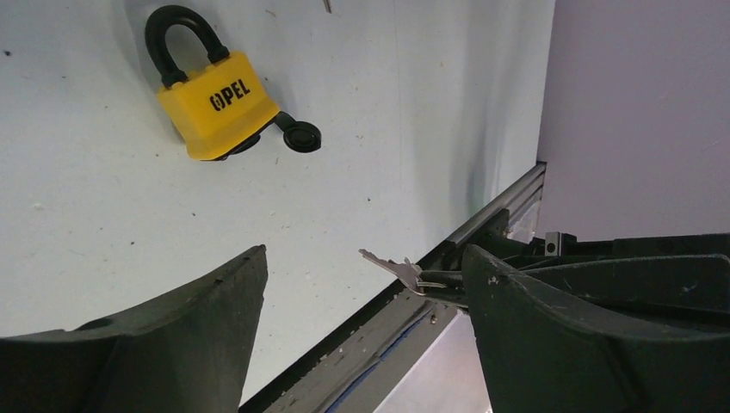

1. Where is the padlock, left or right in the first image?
Left.
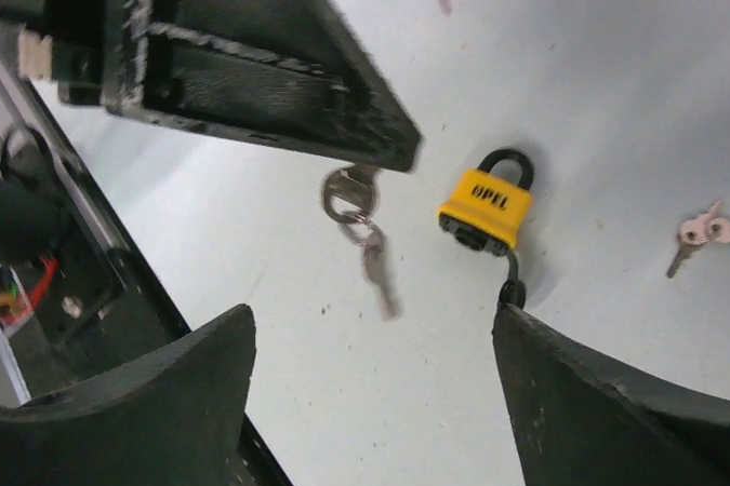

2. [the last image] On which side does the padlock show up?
Right.
